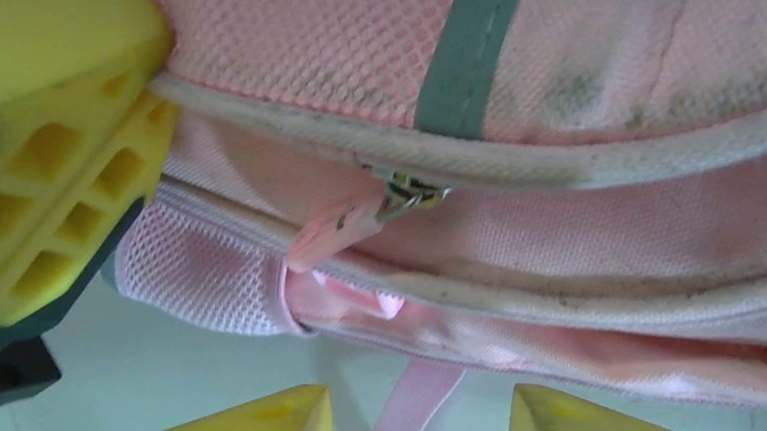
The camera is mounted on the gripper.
**Question:** Which half of the photo should I crop off to remove the part of the bag located at (543,131), left or right?
[A] left
[B] right
**Answer:** [B] right

**Question:** If the robot grabbed at the view's centre and missed the bag located at (543,131), which way should the next attempt move, left or right?
[A] right
[B] left
**Answer:** [A] right

